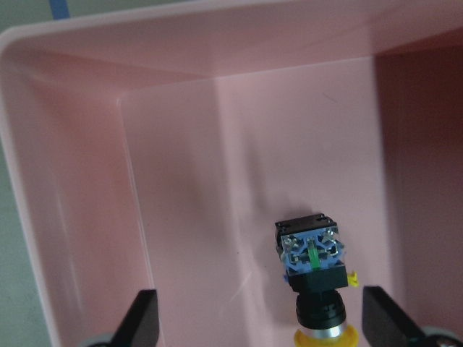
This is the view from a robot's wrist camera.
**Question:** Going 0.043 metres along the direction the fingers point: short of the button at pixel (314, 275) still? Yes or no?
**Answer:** no

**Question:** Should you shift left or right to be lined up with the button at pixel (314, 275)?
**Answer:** right

